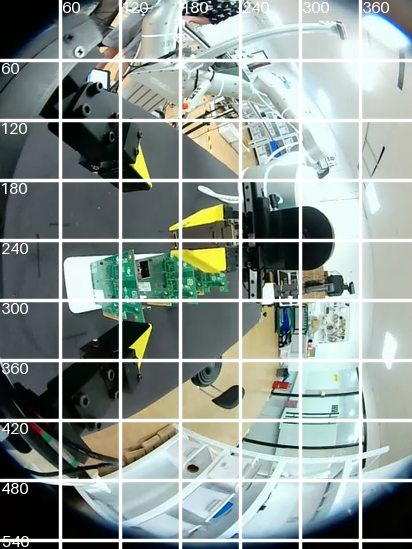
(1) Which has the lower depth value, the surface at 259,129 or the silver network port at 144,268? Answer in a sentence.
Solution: Pretty sure it's the silver network port at 144,268.
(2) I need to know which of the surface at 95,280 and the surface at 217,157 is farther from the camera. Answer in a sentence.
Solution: The surface at 217,157 is the farther one.
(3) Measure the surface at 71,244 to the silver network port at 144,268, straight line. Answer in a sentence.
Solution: My estimate is 162 millimetres.
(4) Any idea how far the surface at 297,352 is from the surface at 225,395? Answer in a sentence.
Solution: My estimate is 3865 millimetres.
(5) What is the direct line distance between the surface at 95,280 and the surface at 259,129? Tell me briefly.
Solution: Roughly 5549 millimetres in a straight line.
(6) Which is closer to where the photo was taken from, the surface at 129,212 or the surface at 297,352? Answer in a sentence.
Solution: The surface at 129,212 is closest.
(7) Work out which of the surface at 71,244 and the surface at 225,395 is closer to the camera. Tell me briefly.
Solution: The surface at 71,244, I think.
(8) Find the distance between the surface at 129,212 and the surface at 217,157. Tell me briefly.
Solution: Around 2505 millimetres, point to point.
